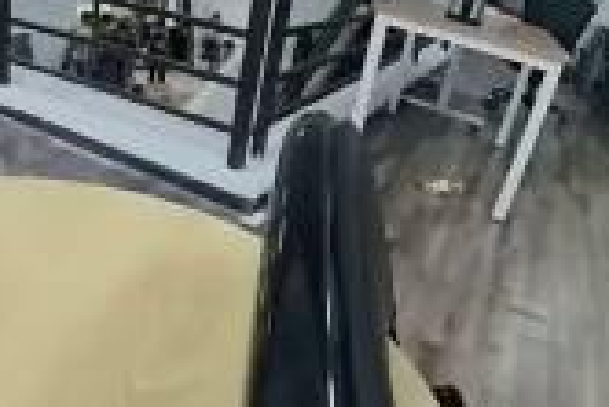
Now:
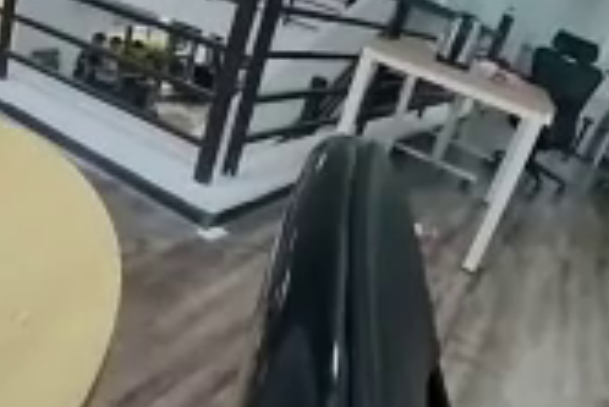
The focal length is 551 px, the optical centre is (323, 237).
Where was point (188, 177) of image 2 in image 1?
[221, 164]
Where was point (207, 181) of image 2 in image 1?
[240, 166]
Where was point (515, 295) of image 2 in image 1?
[543, 237]
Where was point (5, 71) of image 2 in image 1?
[7, 77]
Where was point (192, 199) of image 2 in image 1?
[229, 186]
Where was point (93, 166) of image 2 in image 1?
[122, 166]
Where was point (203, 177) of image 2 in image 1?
[236, 162]
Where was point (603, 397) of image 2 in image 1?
out of view
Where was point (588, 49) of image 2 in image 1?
out of view
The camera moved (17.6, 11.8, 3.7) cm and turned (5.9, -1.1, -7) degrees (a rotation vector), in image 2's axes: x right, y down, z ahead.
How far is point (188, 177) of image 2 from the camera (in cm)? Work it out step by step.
In image 1: (221, 164)
Lens distortion: small
With the camera's turn undone = (221, 164) rotated by (-5.9, 1.1, 7) degrees = (239, 210)
Shift in x = 239 - 188 = 51 px
Pixels from centre = 239 - 323 = -84 px
Depth = (focal length * move right - pixels from centre * move ahead) / shift = (551 * 17.6 - (-84) * 3.7) / 51 = (9697.6 - (-310.8)) / 51 = 10008.4 / 51 = 196.2 cm
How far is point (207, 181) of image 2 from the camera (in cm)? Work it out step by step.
In image 1: (240, 166)
Lens distortion: small
With the camera's turn undone = (240, 166) rotated by (-5.9, 1.1, 7) degrees = (257, 214)
Shift in x = 257 - 207 = 50 px
Pixels from centre = 257 - 323 = -66 px
Depth = (focal length * move right - pixels from centre * move ahead) / shift = (551 * 17.6 - (-66) * 3.7) / 50 = (9697.6 - (-244.2)) / 50 = 9941.8 / 50 = 198.8 cm
